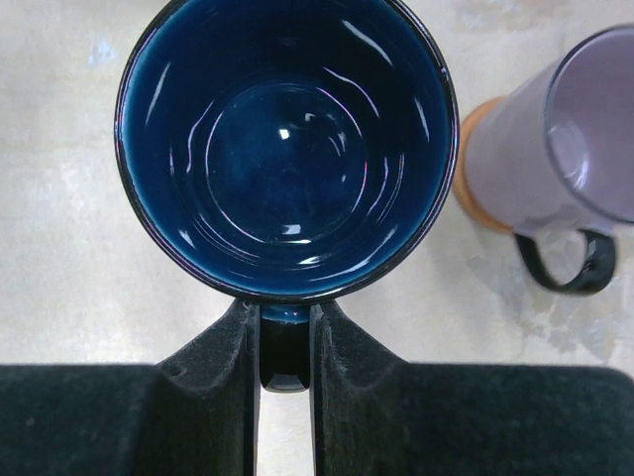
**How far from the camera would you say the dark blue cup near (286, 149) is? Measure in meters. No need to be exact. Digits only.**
0.16

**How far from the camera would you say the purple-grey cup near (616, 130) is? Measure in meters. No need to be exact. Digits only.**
0.23

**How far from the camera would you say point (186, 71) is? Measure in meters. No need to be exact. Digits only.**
0.12

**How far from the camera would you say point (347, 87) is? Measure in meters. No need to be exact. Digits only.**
0.14

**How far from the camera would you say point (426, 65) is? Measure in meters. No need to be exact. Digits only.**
0.12

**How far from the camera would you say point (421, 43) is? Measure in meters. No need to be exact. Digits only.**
0.11

